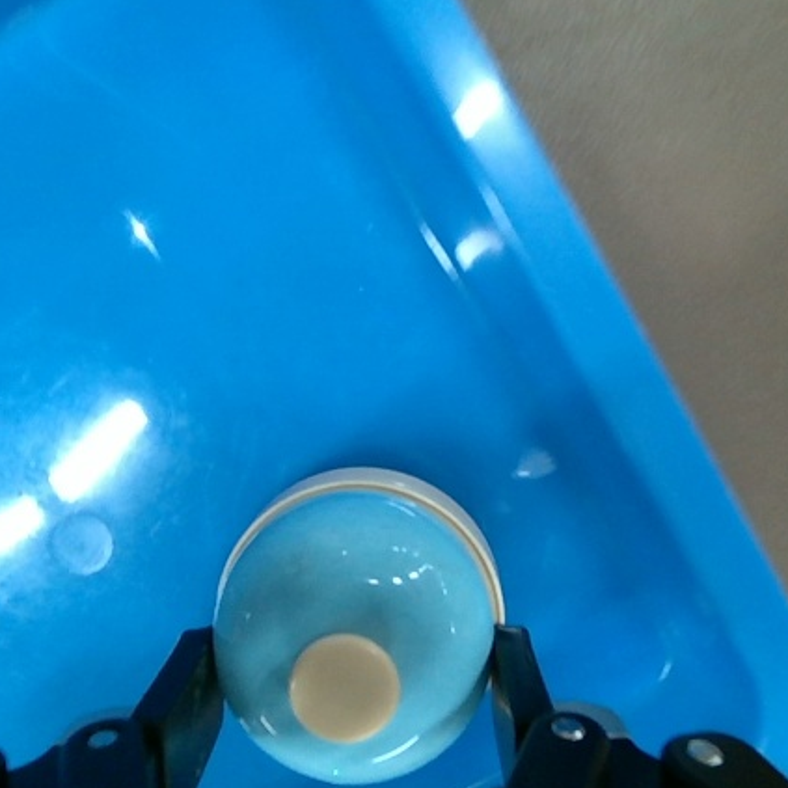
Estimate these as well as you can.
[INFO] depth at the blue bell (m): 0.123
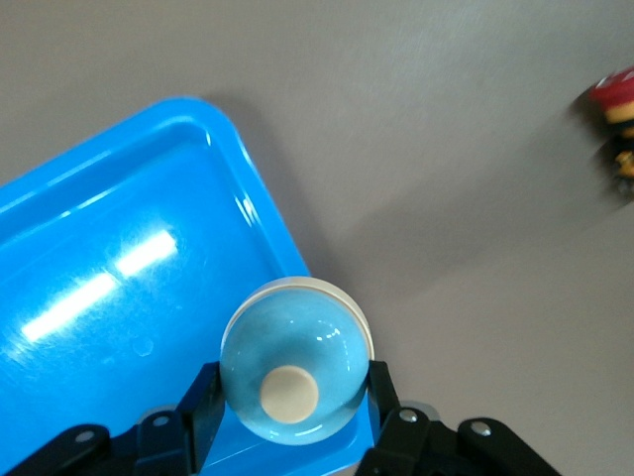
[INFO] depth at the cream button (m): 0.123
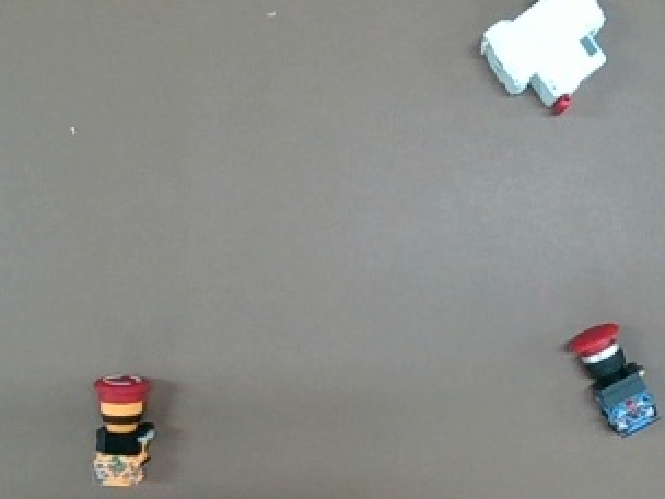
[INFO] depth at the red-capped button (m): 0.620
